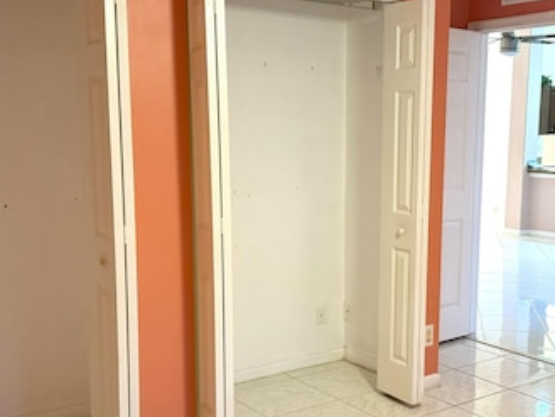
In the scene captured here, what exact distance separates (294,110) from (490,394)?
1.98m

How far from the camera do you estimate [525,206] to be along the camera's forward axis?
959 cm

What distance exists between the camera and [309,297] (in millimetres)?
4398

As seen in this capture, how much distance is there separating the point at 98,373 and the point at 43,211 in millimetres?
928

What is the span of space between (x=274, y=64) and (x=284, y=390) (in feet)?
6.03

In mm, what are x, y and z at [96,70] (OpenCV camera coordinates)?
(-660, -510, 2796)

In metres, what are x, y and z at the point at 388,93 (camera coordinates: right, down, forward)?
(0.58, -0.59, 3.71)

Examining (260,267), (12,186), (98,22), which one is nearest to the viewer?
(98,22)

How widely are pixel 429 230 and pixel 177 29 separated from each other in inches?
68.1

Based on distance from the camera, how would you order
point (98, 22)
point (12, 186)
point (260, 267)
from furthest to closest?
point (260, 267) → point (12, 186) → point (98, 22)

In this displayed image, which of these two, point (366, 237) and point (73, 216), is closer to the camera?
point (73, 216)

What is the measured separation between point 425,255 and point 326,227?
92 cm

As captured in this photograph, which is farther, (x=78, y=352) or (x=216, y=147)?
(x=78, y=352)

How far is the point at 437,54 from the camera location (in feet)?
12.6

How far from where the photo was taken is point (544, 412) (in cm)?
360

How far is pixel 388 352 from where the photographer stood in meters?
3.84

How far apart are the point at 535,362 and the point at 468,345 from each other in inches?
20.5

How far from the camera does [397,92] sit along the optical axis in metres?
3.65

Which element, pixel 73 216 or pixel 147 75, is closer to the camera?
pixel 147 75

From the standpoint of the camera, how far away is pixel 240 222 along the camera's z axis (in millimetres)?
4091

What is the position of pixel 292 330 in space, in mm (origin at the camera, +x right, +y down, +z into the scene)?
(96, 743, 4358)

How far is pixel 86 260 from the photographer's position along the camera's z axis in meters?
3.06

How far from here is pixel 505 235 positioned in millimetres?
9519
